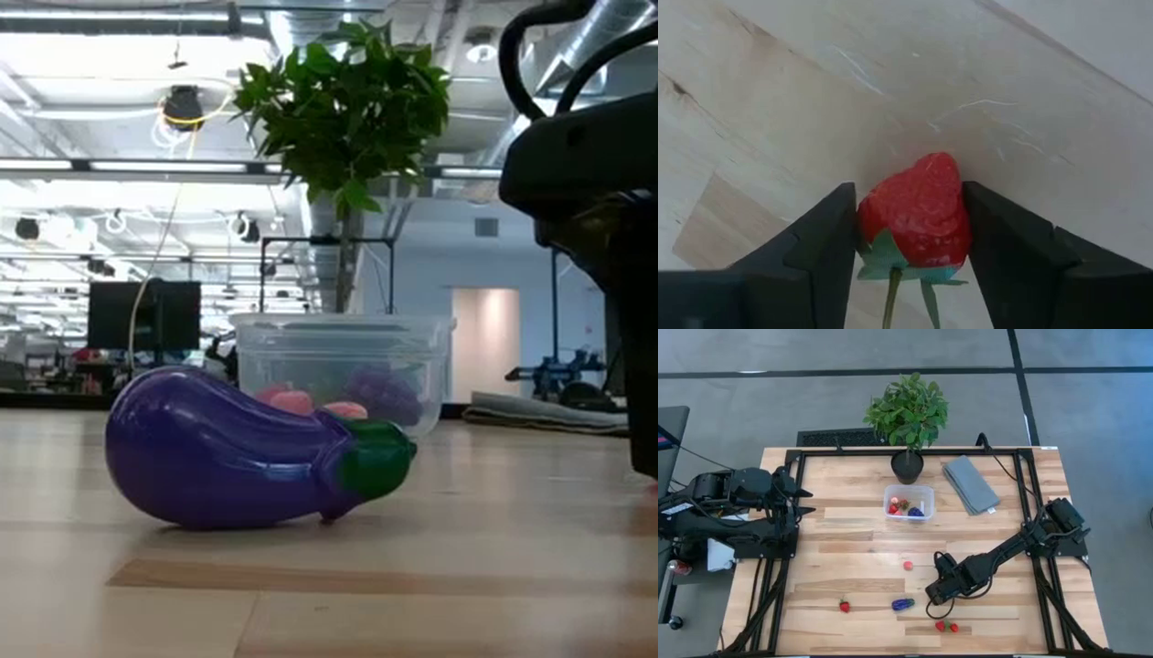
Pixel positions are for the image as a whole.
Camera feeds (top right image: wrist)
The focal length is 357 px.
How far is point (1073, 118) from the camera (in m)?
0.10
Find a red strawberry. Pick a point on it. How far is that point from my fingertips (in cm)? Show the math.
Where the fingertips would meet: pixel (909, 195), depth ≈ 10.9 cm
Red strawberry: pixel (916, 209), depth ≈ 9.0 cm
Ahead = object depth − fingertip depth = 9.0 − 10.9 = -1.9 cm
Right of the fingertips ≈ 0.0 cm
Down from the fingertips ≈ 0.1 cm
Total distance = √(ahead² + right² + down²) = √((-1.9)² + 0.0² + 0.1²) = 1.9 cm
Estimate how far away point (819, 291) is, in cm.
6.1
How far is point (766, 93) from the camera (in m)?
0.12
